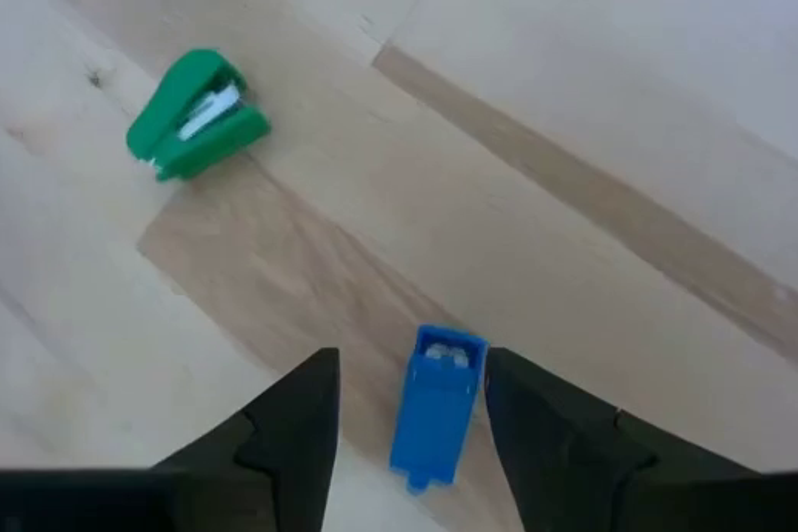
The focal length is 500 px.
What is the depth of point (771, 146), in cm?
13.0
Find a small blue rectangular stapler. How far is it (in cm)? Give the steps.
Location: (451, 351)
Edge pixels: (419, 492), (453, 329)
Span in pixels = √((453 - 419)² + (492 - 329)²) = 167 px
Actual span ≈ 4.2 cm
Depth = focal length × actual span / span in pixels = 500 × 4.2 / 167 = 12.6 cm
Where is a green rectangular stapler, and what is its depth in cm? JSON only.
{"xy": [199, 122], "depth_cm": 14.5}
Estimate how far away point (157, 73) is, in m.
0.164
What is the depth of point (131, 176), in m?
0.162
